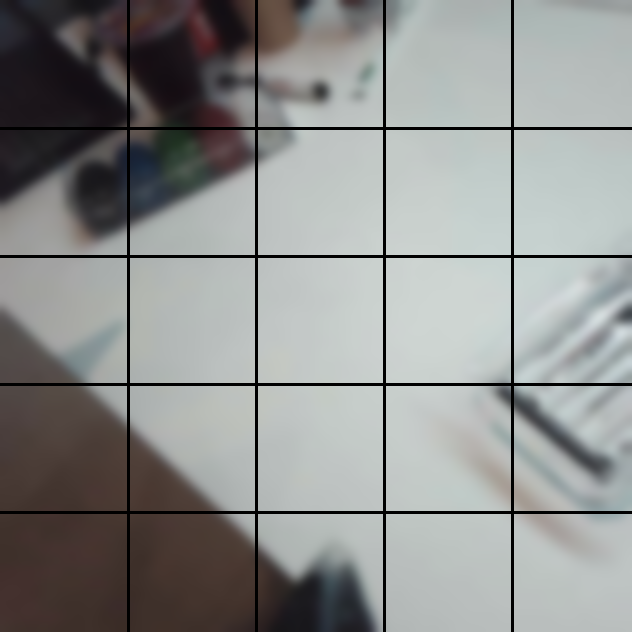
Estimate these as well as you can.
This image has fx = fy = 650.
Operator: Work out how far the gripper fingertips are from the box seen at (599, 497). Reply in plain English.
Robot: The box seen at (599, 497) is located 246 mm from the end effector's fingertips.
